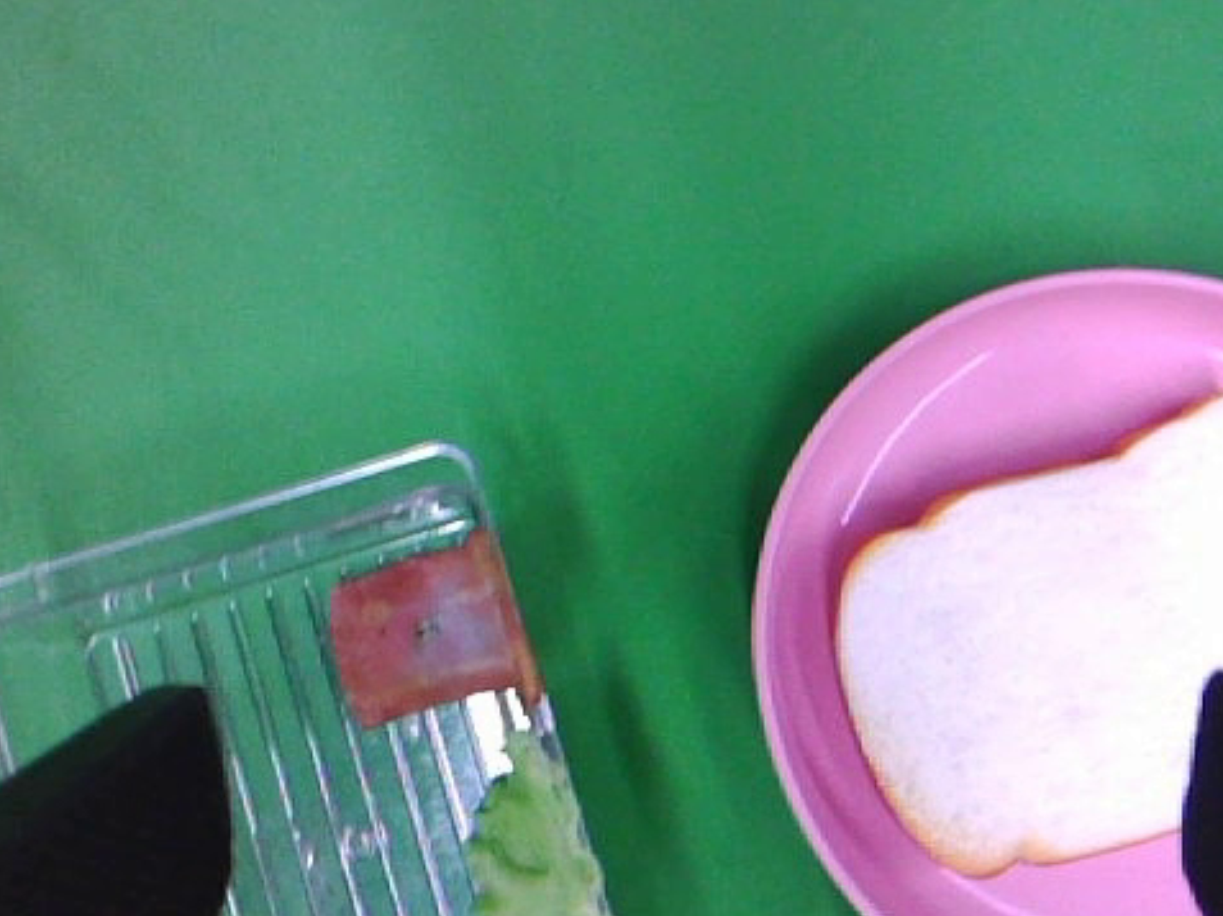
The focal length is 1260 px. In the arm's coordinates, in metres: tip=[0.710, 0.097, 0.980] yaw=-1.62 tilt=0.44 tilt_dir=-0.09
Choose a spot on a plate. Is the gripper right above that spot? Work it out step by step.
Plate: pixel (1031, 375)
Spot straight below the gripper: (668, 607)
Gap right in the image ≈ 0.104 m
Gap up in the image ≈ 0.069 m
Image right, in the arm's axes = (cos(yaw), sin(yaw)) = (cos(-1.62), sin(-1.62)) = (-0.049, -0.999)
Image up, in the arm's axes = (-sin(yaw), cos(yaw)) = (0.999, -0.049)
Move = gap right * image right + gap up * image up = 0.104 * (-0.049, -0.999) + 0.069 * (0.999, -0.049) = (0.064, -0.107) m
New position = tip + move = (0.710, 0.097) + (0.064, -0.107) = (0.774, -0.010) m
Length of the move = sqrt(0.064^2 + (-0.107)^2) = 0.125 m
Lined up (within 0.02 m)? 0.125 >= 0.02, so no
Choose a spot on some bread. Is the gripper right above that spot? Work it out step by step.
Bread: pixel (1031, 637)
Spot straight below the gripper: (668, 607)
Gap right in the image ≈ 0.096 m
Gap up in the image ≈ -0.004 m
Image right, in the arm's axes = (cos(yaw), sin(yaw)) = (cos(-1.62), sin(-1.62)) = (-0.049, -0.999)
Image up, in the arm's axes = (-sin(yaw), cos(yaw)) = (0.999, -0.049)
Move = gap right * image right + gap up * image up = 0.096 * (-0.049, -0.999) + (-0.004) * (0.999, -0.049) = (-0.009, -0.096) m
New position = tip + move = (0.710, 0.097) + (-0.009, -0.096) = (0.701, 0.001) m
Length of the move = sqrt((-0.009)^2 + (-0.096)^2) = 0.096 m
Lined up (within 0.02 m)? 0.096 >= 0.02, so no
